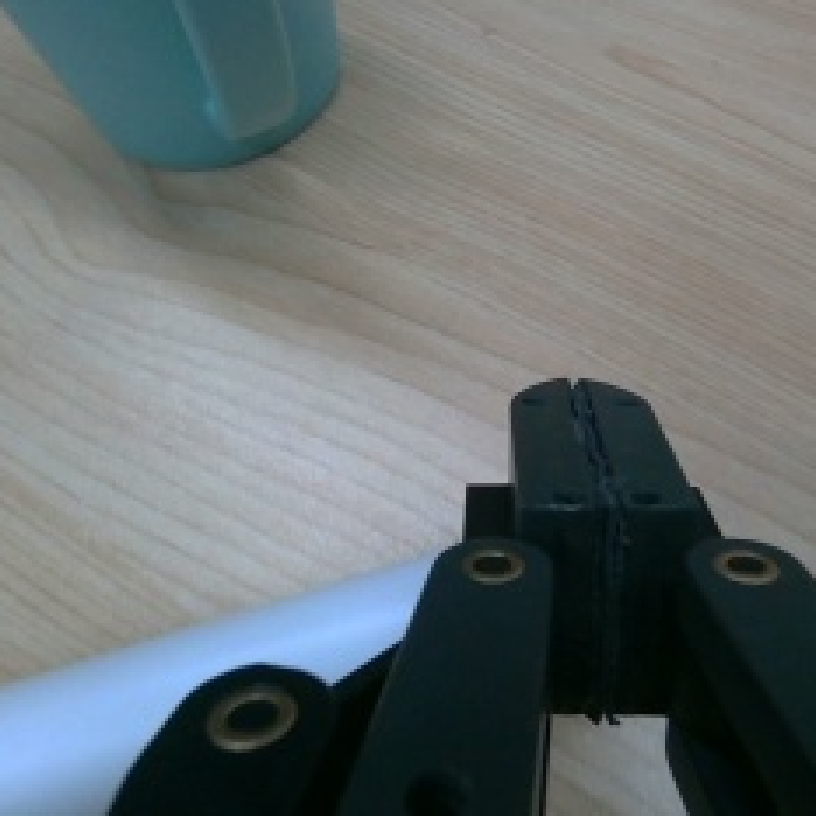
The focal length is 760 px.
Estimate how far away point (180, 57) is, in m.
0.160
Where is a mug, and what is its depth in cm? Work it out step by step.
Location: (169, 99)
Edges: (54, 71), (337, 71)
Size in pixels = 337 - 54 = 283 px
Real size ≈ 6.5 cm
Distance = focal length · real size / size in pixels = 760 · 6.5 / 283 = 17.5 cm
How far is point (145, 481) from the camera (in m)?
0.155
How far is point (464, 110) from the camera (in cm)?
20.3
